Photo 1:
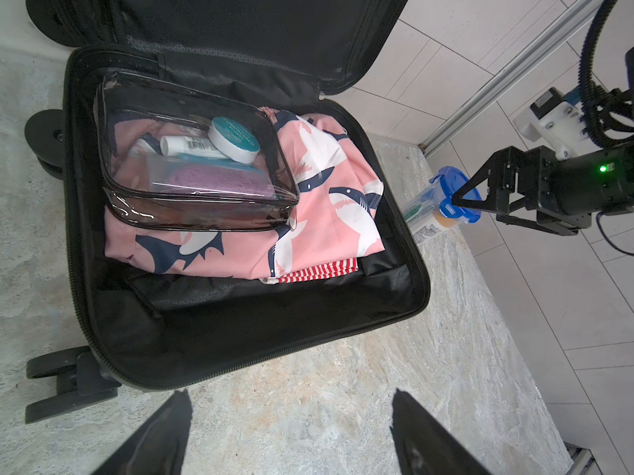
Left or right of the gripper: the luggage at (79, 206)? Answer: left
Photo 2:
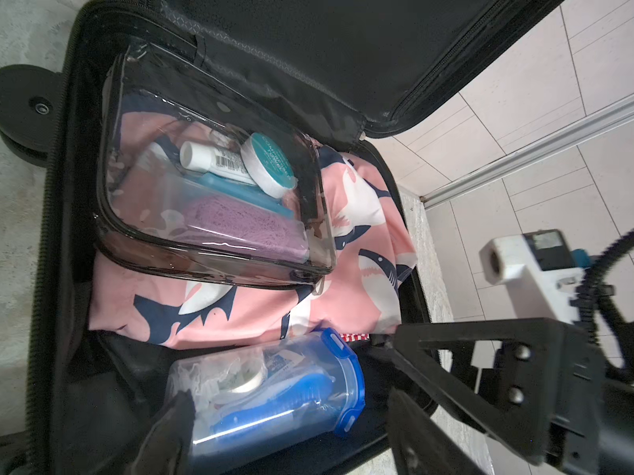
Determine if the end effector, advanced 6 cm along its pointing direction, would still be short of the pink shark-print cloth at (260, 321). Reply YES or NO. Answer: YES
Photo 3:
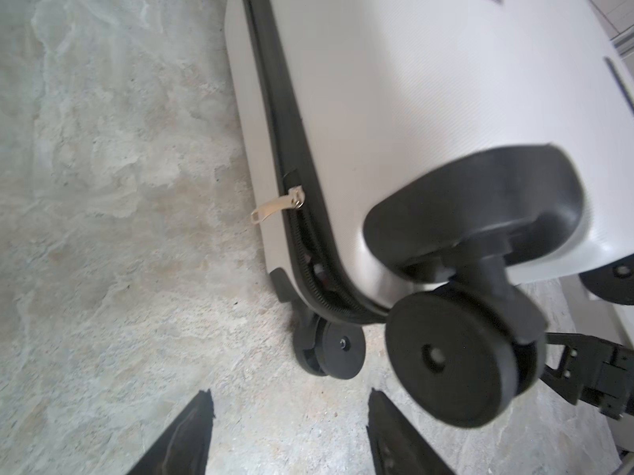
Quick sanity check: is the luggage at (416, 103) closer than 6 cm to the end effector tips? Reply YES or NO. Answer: NO
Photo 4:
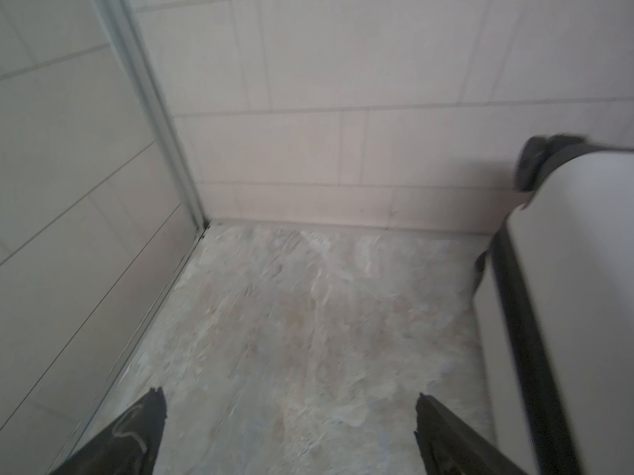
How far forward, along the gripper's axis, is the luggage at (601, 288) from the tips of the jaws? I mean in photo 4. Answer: about 8.0 cm
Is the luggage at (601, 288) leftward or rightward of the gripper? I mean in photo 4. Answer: right
